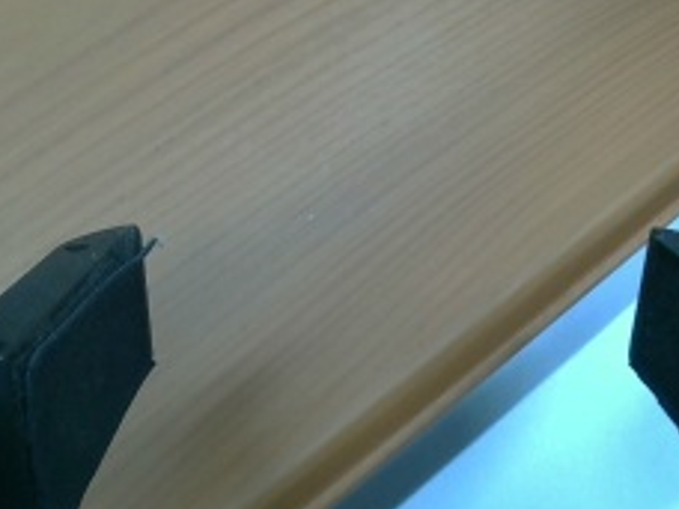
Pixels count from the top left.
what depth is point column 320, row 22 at 0.157 metres
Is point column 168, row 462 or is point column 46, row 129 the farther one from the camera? Point column 46, row 129
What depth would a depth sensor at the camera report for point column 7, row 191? 0.135 metres
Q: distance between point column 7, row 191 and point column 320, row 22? 0.082 metres
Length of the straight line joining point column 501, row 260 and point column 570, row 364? 0.025 metres
